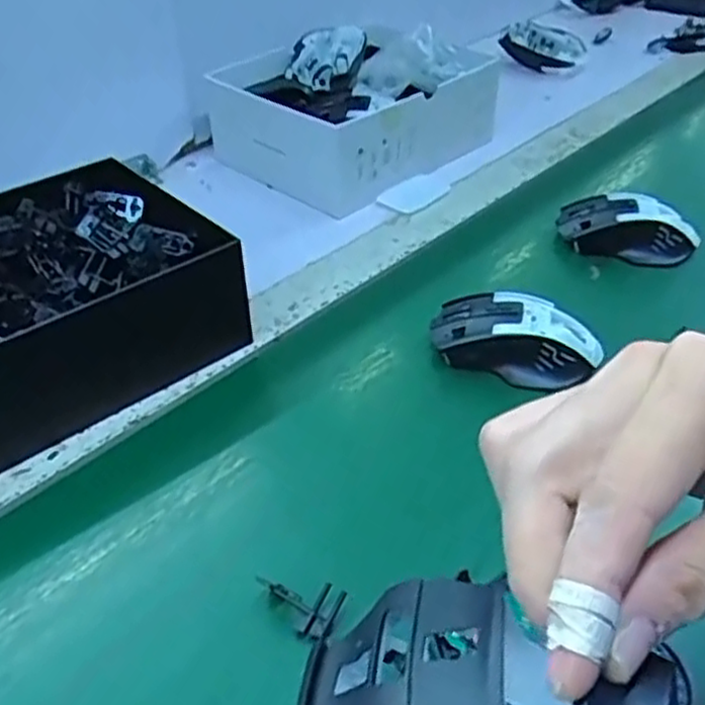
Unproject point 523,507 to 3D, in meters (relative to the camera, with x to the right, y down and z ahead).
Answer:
(0.040, 0.036, 0.173)

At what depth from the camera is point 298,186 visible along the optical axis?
706 mm

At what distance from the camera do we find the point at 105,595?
376mm

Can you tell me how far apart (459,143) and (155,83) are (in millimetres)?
328

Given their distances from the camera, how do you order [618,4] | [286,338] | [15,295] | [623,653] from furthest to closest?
[618,4]
[286,338]
[15,295]
[623,653]

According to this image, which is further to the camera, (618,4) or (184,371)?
(618,4)

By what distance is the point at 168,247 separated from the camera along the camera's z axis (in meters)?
0.511

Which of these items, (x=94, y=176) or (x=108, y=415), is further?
(x=94, y=176)

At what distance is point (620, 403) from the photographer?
0.181 m

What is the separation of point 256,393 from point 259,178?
1.041ft

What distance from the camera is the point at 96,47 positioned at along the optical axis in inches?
30.09

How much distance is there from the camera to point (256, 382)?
50.4cm

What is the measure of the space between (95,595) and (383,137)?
0.464m

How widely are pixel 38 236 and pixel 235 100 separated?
0.963 feet

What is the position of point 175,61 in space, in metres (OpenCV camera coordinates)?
(-0.182, -0.300, 0.755)

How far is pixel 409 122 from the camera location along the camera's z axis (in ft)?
2.248

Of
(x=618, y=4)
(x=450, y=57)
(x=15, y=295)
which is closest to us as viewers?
(x=15, y=295)

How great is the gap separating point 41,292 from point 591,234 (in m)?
0.422

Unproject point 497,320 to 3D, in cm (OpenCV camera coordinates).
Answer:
(9.8, -2.2, 49.5)

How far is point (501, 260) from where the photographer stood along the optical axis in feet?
2.079

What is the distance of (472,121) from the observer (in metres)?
0.762

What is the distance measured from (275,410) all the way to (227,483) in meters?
0.071

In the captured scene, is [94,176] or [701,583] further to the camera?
[94,176]
